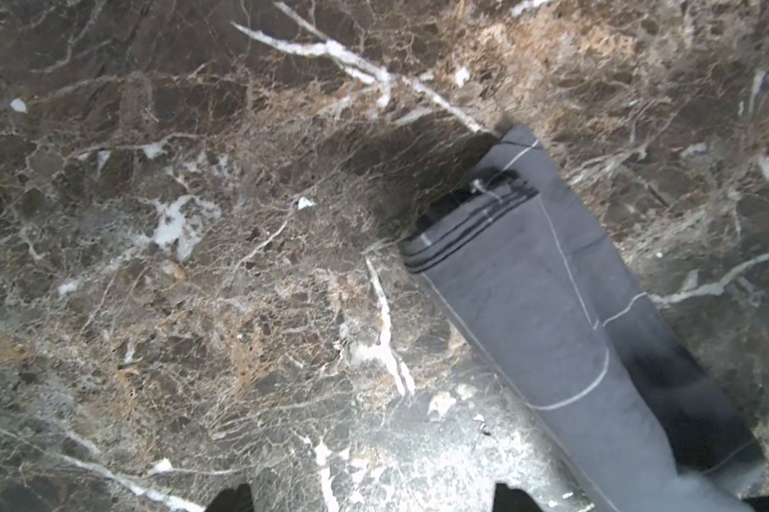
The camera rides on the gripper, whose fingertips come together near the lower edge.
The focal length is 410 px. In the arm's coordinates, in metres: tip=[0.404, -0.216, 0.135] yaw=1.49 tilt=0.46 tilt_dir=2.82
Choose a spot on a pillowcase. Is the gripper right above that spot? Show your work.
Pillowcase: pixel (561, 313)
Going straight down, the gripper lands at: (355, 378)
Gap right in the image ≈ 0.080 m
Gap up in the image ≈ 0.036 m
Image right, in the arm's axes = (cos(yaw), sin(yaw)) = (cos(1.49), sin(1.49)) = (0.081, 0.997)
Image up, in the arm's axes = (-sin(yaw), cos(yaw)) = (-0.997, 0.081)
Move = gap right · image right + gap up · image up = 0.080 · (0.081, 0.997) + 0.036 · (-0.997, 0.081) = (-0.029, 0.083) m
Target = tip + move = (0.404, -0.216) + (-0.029, 0.083) = (0.375, -0.133) m
Distance to move = √((-0.029)² + 0.083²) = 0.088 m
Lined up (within 0.02 m)? 0.088 ≥ 0.02, so no
